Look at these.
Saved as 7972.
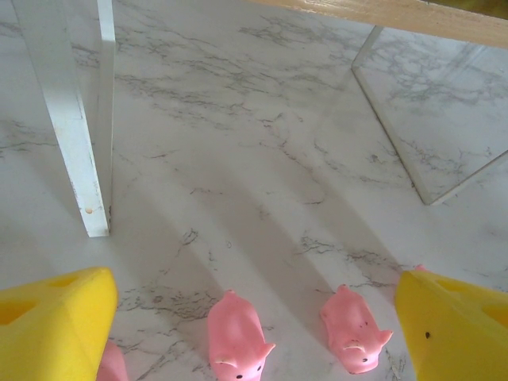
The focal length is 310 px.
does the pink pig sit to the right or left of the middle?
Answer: Right.
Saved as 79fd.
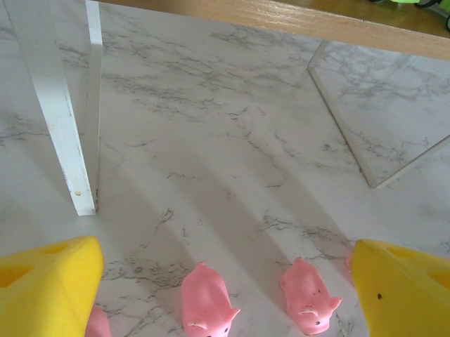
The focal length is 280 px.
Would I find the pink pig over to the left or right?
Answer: Right.
